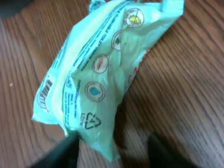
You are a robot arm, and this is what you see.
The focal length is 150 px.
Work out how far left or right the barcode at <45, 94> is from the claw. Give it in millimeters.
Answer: left: 43 mm
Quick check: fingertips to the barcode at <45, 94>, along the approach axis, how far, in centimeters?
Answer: 1.2 cm
